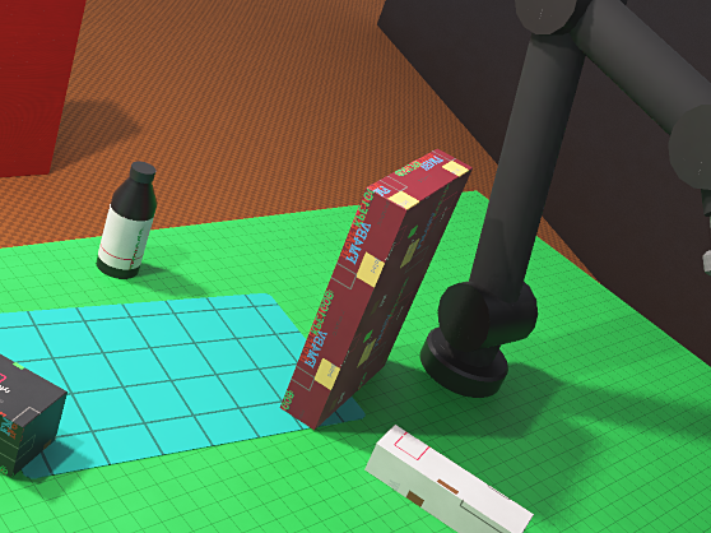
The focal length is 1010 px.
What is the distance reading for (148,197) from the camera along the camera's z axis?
121.7cm

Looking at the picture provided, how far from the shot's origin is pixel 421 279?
121.9 centimetres

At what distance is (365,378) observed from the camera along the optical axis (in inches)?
48.41

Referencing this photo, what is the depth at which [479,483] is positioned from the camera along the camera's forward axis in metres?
1.095

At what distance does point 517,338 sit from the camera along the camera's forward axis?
4.280 feet

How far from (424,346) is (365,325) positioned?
0.253 m

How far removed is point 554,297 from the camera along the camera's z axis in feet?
5.345

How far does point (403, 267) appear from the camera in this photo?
3.630 ft

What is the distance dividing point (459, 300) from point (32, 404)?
557 millimetres

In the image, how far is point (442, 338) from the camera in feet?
4.382

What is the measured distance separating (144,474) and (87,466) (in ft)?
0.185

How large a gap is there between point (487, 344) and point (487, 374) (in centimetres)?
5.5

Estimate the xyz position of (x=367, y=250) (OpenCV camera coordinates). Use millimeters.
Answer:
(12, -16, 1032)

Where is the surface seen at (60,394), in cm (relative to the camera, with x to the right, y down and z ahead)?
(-28.0, 12.2, 95.2)

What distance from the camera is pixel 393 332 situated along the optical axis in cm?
123.4

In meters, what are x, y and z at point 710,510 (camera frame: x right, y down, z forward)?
(0.449, 0.309, 1.275)
